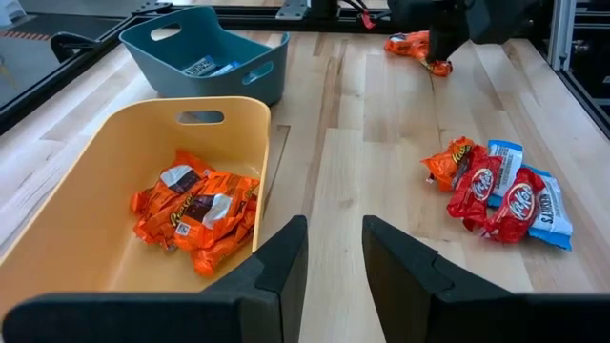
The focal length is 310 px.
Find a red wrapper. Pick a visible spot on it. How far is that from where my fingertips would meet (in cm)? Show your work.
Where the fingertips would meet: pixel (336, 228), depth ≈ 11.0 cm
Red wrapper: pixel (507, 225), depth ≈ 25.1 cm
Forward = object depth - fingertip depth = 25.1 - 11.0 = 14.1 cm
Right of the fingertips ≈ 15.3 cm
Down from the fingertips ≈ 2.3 cm
Total distance = √(forward² + right² + down²) = √(14.1² + 15.3² + 2.3²) = 20.9 cm
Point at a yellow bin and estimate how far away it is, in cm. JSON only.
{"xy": [77, 252], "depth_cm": 22.0}
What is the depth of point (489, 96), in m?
0.411
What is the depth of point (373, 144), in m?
0.352
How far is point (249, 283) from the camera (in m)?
0.061
